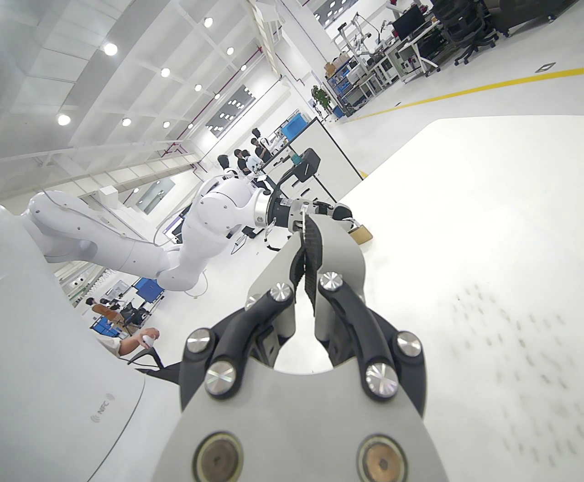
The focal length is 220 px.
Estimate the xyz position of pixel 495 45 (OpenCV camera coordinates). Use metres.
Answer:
(2.646, -2.369, 2.524)

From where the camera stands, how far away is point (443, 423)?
0.506ft

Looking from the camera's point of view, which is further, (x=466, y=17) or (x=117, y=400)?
(x=466, y=17)

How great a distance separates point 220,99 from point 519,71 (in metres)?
5.99

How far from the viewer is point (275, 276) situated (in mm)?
98

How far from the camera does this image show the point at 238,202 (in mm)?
404

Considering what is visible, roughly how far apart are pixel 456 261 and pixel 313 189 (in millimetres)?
2295

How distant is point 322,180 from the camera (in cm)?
245.9

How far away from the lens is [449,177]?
0.37 meters

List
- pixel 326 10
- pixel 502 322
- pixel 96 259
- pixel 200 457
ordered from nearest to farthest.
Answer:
pixel 200 457 < pixel 502 322 < pixel 96 259 < pixel 326 10

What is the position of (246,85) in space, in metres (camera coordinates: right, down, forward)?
(-1.219, -3.826, 5.709)

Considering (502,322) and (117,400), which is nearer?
(502,322)

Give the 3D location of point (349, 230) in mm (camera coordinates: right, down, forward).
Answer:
(109, 3, 412)

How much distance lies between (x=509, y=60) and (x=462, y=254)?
10.334ft

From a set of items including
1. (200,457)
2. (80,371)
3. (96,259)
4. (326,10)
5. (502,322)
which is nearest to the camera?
(200,457)

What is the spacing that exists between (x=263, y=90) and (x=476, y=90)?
5.12 metres

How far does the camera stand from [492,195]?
277 millimetres

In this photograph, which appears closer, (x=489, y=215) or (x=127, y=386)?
(x=489, y=215)

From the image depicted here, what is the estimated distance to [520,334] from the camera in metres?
0.16

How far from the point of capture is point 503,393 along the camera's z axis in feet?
0.46

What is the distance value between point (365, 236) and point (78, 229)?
595 millimetres

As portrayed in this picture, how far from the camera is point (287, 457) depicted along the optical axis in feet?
0.14

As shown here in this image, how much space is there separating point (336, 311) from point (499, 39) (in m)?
4.50
